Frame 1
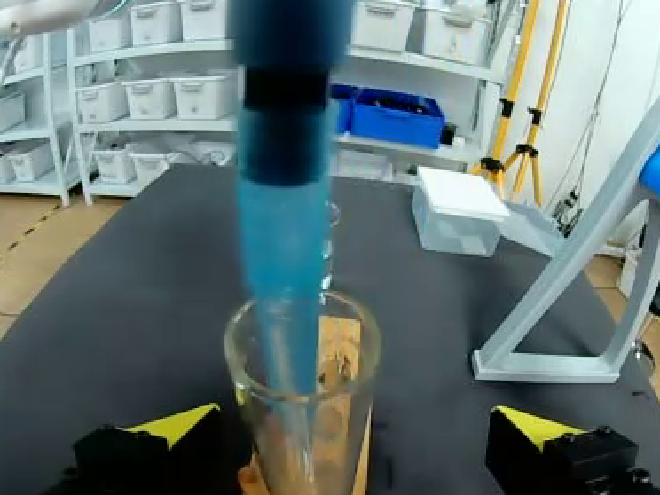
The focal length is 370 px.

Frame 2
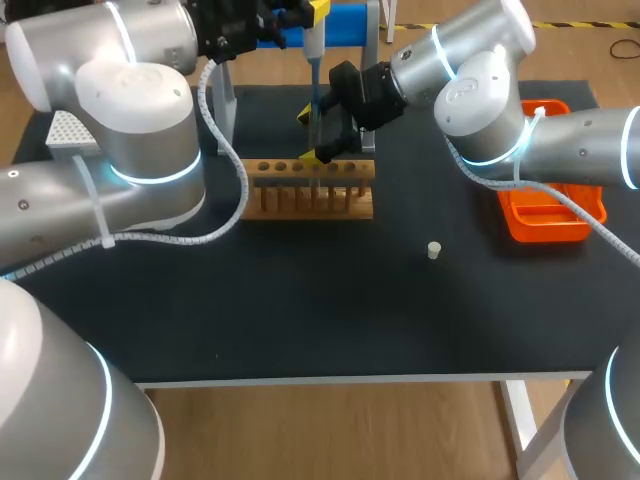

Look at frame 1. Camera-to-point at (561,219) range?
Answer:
2.20 m.
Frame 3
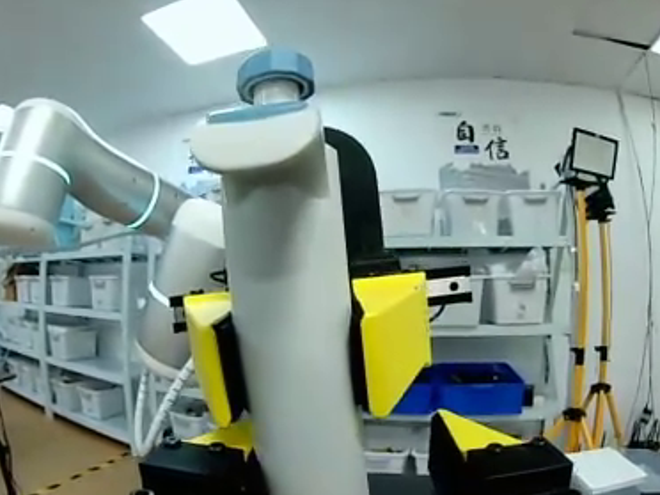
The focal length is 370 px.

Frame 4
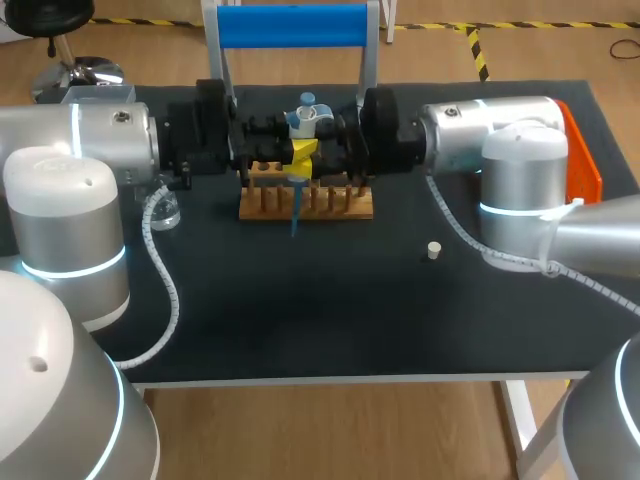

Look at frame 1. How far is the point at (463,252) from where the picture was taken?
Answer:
0.46 m.
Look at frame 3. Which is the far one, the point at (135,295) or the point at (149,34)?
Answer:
The point at (135,295).
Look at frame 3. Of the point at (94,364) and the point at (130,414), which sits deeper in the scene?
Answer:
The point at (94,364).
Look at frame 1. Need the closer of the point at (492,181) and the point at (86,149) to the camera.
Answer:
The point at (492,181).
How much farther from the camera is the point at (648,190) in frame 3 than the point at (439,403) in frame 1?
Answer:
1.62 m.
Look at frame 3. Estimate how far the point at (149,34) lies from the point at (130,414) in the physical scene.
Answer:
2.41 m.
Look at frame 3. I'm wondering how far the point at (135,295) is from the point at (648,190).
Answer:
3.65 m.
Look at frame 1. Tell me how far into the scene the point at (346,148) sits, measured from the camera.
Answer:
2.12 m.
